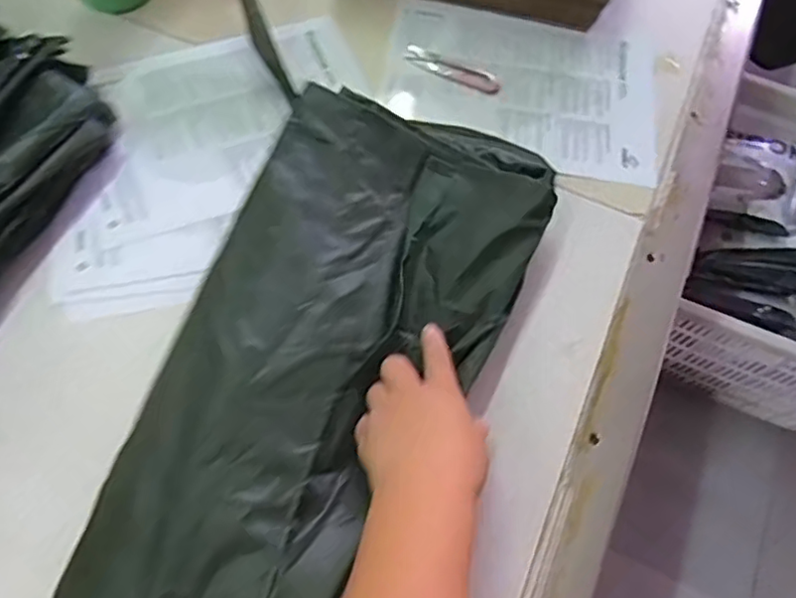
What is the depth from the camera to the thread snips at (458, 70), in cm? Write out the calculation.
Edge pixels: (403, 53), (501, 88)
Actual size parallel to the image plane ≈ 10.8 cm
Size in pixels = sqrt((501 - 403)^2 + (88 - 53)^2) = 104 px
Focal length ≈ 620 px
Distance = focal length * actual size / size in pixels = 620 * 10.8 / 104 = 64.4 cm
